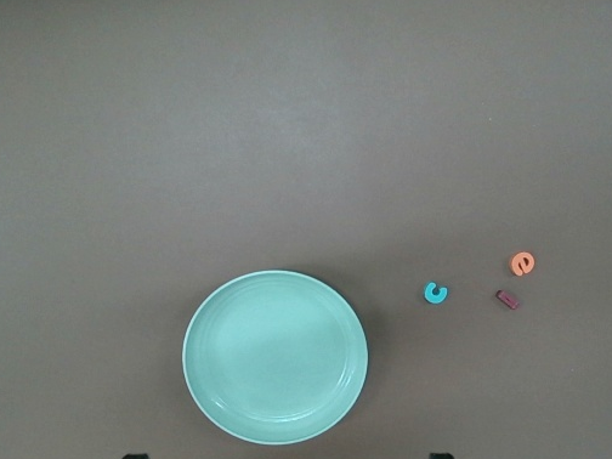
### For this image, determine the depth of the green plate. Give it in inches.
20.6

### 3 inches of clearance, enough for the green plate? Yes or no?
no

